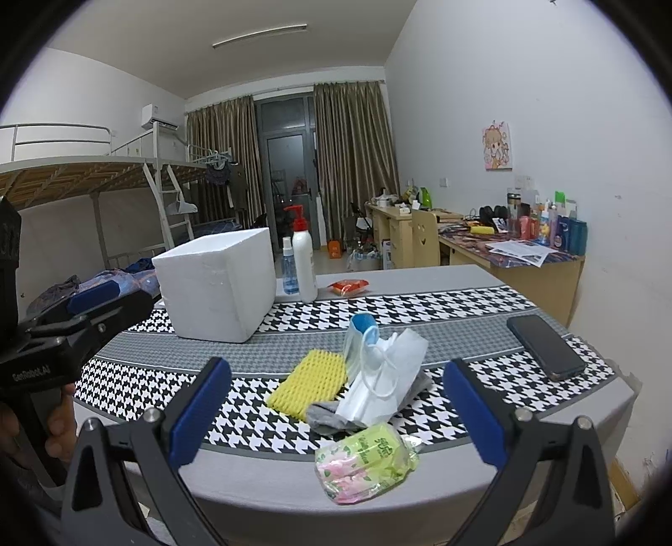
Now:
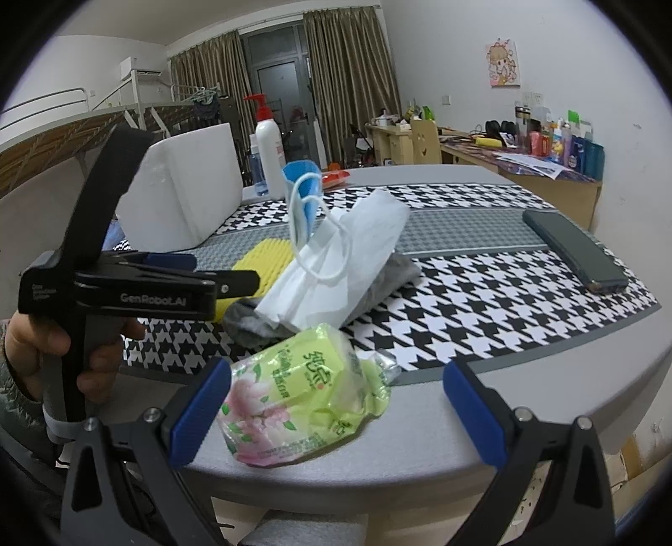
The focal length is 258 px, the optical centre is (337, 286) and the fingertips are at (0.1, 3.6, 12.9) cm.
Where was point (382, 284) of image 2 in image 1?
[410, 392]
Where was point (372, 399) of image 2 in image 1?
[410, 461]
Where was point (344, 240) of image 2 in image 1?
[393, 373]
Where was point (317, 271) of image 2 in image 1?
[375, 389]
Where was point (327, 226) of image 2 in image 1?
[376, 354]
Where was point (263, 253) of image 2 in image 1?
[317, 362]
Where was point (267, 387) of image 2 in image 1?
[355, 459]
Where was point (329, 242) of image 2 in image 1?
[380, 369]
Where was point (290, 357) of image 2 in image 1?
[366, 441]
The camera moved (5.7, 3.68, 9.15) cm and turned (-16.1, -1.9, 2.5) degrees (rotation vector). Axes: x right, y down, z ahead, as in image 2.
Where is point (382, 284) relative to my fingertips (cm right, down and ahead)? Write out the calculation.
In image 1: (410, 392)
Lens distortion: too large to triangulate
Estimated depth ≈ 17.1 cm
Right of the camera = (x − centre x) × depth ÷ focal length = (382 − 337) × 17.1 ÷ 258 = 3.0 cm
Down from the camera = (y − centre y) × depth ÷ focal length = (284 − 286) × 17.1 ÷ 258 = -0.1 cm
From the fingertips = (right, down, depth) − fingertips = (3.0, -0.1, 17.1) − (0.1, 3.6, 12.9) = (2.9, -3.7, 4.2) cm
Between the fingers? no
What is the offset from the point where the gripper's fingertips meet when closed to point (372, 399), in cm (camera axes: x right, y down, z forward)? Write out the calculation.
In image 1: (410, 461)
Lens distortion: too large to triangulate
Estimated depth ≈ 11.5 cm
Right of the camera ≈ 1.7 cm
Down from the camera ≈ 5.4 cm
From the fingertips = (right, down, depth) − fingertips = (1.7, 5.4, 11.5) − (0.1, 3.6, 12.9) = (1.6, 1.8, -1.4) cm
Between the fingers? maybe
